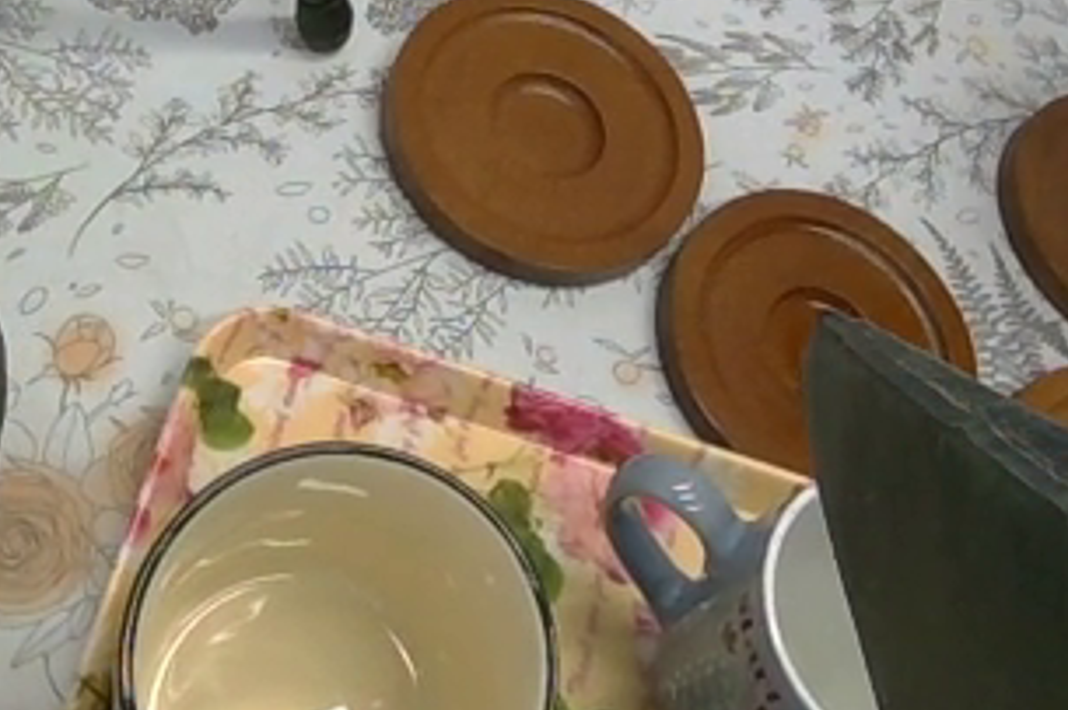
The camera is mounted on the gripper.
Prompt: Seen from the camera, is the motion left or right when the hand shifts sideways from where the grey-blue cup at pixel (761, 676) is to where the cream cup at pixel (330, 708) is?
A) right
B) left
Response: B) left

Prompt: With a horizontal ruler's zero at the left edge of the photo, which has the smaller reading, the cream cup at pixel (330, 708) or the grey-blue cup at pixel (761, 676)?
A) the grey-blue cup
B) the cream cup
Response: B) the cream cup

